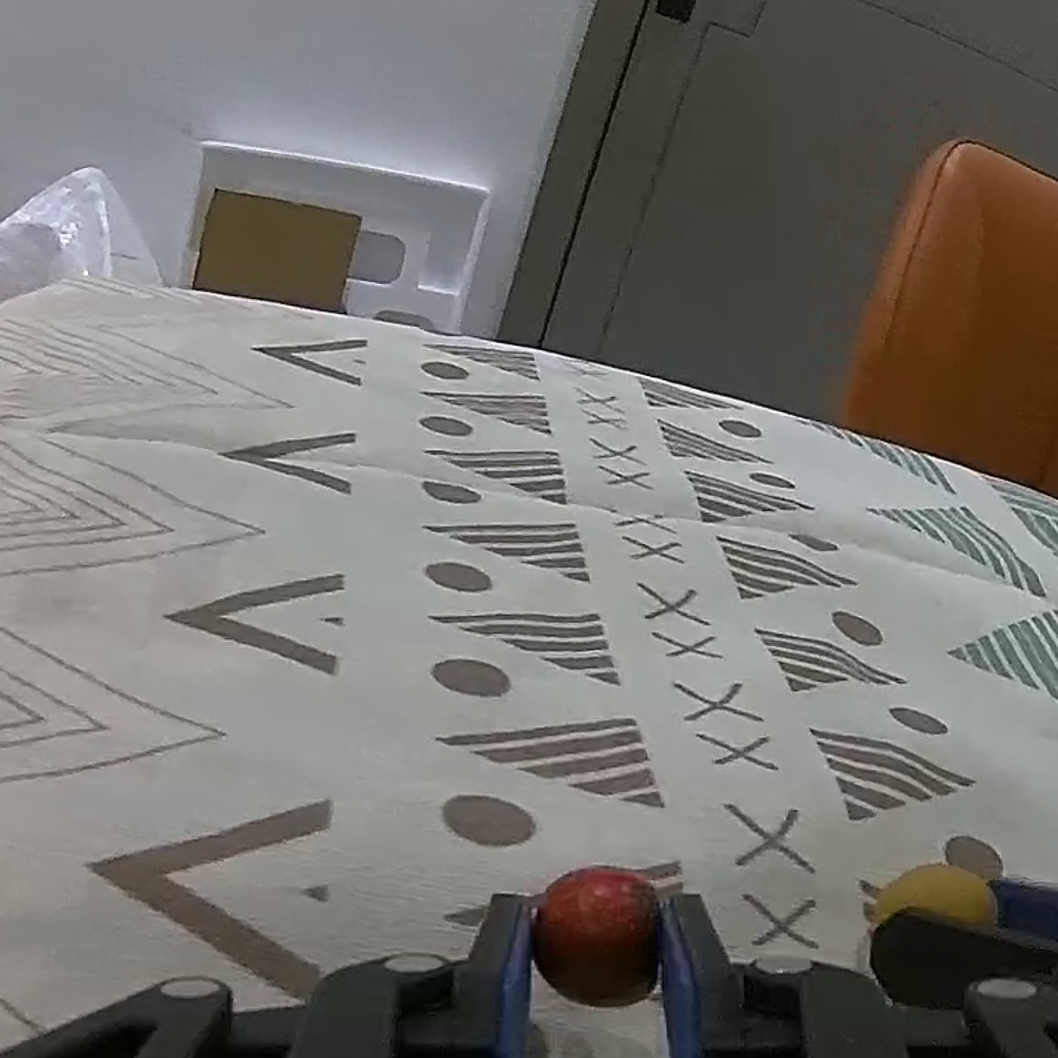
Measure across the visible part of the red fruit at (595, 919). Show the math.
Physical span ≈ 1.9 cm
Edges: (595, 868), (595, 1006)
Span in the image = 1006 - 868 = 138 px
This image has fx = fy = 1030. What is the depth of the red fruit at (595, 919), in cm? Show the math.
Distance = focal length * physical span / span in the image = 1030 * 1.9 / 138 = 14.2 cm
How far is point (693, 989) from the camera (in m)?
0.111
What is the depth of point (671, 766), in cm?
23.6
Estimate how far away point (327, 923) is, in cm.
17.6
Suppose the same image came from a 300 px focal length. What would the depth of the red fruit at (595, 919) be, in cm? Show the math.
Distance = focal length * physical span / span in the image = 300 * 1.9 / 138 = 4.1 cm
